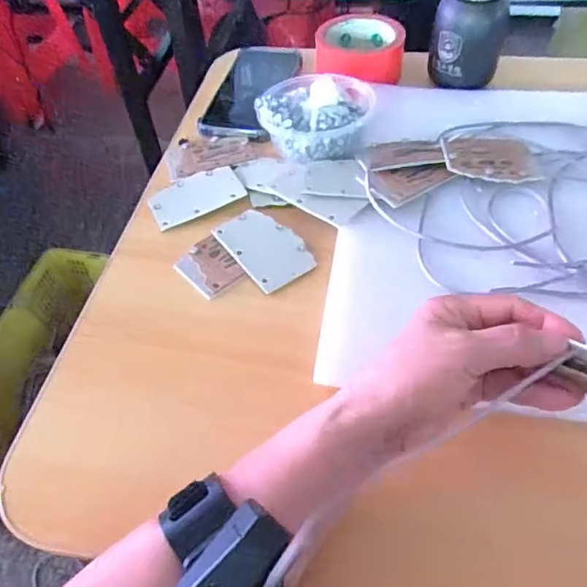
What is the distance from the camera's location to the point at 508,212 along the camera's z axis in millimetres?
453

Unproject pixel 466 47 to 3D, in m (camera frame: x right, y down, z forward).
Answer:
(0.177, -0.252, 0.547)

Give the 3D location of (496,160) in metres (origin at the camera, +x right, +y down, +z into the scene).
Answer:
(0.181, -0.118, 0.476)

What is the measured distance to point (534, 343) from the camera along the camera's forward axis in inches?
11.11

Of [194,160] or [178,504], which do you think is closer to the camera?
[178,504]

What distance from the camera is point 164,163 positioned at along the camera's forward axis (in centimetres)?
53.8

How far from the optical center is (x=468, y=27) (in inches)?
21.21

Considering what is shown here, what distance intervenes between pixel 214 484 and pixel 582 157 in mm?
433

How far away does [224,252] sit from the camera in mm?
454

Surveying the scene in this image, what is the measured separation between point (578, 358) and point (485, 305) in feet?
0.178

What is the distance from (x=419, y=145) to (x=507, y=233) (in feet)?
0.409

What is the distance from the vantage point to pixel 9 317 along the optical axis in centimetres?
98.6

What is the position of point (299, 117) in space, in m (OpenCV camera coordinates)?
(0.006, -0.161, 0.490)

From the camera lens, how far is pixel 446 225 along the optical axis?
44.8 cm

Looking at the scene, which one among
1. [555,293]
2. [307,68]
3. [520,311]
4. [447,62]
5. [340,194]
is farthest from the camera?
[307,68]

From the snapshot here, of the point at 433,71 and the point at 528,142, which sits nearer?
the point at 528,142

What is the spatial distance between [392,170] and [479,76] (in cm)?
18.4

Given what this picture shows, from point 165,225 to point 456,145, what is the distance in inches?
10.72

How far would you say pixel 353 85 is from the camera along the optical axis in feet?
1.701

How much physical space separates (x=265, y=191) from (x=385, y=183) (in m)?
0.108

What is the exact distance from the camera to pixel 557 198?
0.458 m

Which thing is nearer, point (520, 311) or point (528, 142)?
point (520, 311)

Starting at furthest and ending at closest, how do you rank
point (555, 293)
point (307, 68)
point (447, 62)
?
1. point (307, 68)
2. point (447, 62)
3. point (555, 293)
